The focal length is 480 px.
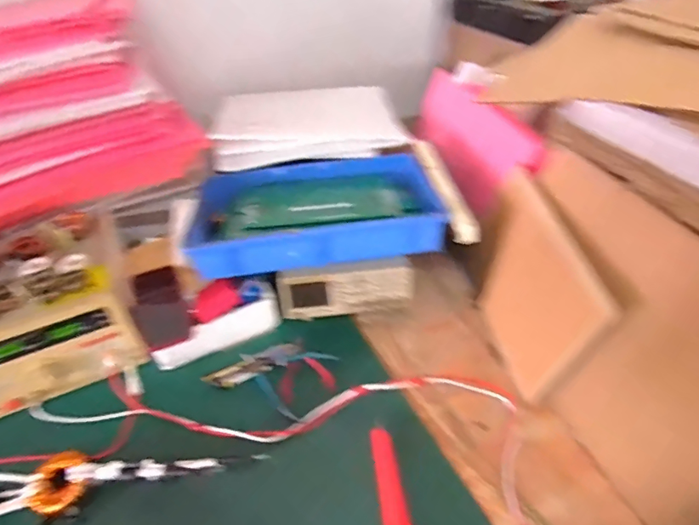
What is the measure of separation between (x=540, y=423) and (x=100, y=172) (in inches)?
34.26

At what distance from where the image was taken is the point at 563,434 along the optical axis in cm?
69.8

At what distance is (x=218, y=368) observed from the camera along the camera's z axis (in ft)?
2.672

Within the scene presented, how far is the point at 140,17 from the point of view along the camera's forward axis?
78.9cm

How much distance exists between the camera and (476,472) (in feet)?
2.180

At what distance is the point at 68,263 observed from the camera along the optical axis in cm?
73.9

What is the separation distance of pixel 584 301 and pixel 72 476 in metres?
0.721

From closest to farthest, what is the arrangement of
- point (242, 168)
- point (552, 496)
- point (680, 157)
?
point (680, 157) < point (552, 496) < point (242, 168)

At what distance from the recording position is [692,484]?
0.585m

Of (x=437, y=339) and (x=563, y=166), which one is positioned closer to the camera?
(x=563, y=166)

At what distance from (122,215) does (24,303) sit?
295 millimetres

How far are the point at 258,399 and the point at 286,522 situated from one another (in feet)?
0.593

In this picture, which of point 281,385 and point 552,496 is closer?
point 552,496

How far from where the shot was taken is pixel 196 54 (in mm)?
1035

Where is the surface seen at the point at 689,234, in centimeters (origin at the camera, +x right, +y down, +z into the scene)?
(38.5, -3.2, 55.1)

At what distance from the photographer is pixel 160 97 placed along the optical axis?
0.827 meters

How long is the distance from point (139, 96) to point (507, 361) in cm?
74.4

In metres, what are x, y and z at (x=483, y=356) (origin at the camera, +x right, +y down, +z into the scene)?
(0.222, 0.155, 0.808)

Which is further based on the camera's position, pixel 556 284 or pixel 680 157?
pixel 556 284

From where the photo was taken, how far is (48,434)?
733mm

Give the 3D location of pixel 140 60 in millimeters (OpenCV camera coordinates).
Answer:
(-374, -361, 860)

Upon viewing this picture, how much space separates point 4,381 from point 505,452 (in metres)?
0.727

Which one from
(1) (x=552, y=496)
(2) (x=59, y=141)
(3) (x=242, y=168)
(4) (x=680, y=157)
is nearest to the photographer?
(4) (x=680, y=157)
